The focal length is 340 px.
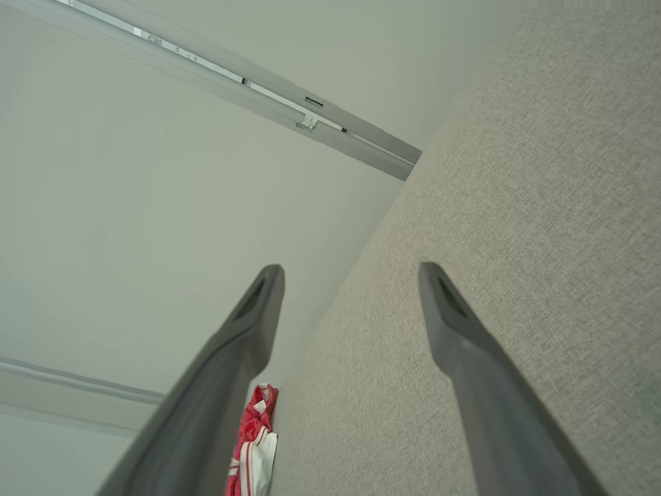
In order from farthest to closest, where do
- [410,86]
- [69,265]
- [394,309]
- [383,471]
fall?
1. [69,265]
2. [410,86]
3. [394,309]
4. [383,471]

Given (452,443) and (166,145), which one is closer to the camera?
(452,443)

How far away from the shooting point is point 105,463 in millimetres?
931

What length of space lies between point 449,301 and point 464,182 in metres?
0.225

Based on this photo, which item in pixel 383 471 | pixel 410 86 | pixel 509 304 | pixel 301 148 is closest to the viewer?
pixel 509 304

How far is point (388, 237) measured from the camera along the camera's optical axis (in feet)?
1.322

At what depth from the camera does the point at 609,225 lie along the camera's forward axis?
0.162 m

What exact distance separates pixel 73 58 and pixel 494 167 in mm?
728

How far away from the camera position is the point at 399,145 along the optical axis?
70.4 cm

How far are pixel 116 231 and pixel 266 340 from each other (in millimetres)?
847

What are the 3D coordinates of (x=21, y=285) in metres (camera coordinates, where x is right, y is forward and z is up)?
(-0.791, 0.863, -0.096)

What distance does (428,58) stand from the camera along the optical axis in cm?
61.1

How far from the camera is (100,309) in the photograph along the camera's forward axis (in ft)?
2.999

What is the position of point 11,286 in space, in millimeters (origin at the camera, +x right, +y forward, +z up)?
(-820, 865, -100)

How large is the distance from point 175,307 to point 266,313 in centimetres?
93.0

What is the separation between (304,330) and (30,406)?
2.977ft

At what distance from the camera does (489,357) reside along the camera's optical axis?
0.240ft

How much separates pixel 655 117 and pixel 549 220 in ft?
0.224

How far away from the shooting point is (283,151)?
70.0 centimetres

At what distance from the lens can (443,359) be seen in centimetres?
8.6

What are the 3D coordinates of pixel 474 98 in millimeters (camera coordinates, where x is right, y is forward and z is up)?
(145, 334, 150)

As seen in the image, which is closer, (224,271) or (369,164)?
(369,164)
